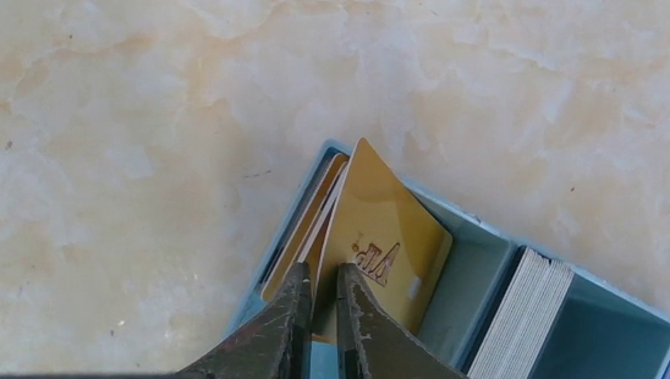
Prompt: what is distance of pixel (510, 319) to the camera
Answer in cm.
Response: 16.8 centimeters

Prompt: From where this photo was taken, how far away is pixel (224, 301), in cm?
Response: 23.7 centimeters

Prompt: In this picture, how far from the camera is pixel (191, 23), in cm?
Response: 23.6 centimeters

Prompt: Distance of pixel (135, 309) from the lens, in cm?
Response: 23.1 centimeters

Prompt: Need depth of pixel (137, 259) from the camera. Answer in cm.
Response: 23.1 centimeters

